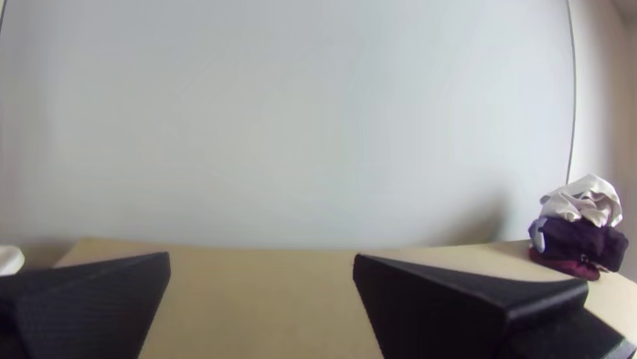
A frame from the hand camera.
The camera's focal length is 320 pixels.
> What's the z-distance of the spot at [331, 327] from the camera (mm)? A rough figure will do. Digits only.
352
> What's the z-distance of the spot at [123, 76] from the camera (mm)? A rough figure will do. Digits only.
515
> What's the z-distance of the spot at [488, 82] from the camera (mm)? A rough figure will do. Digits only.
765
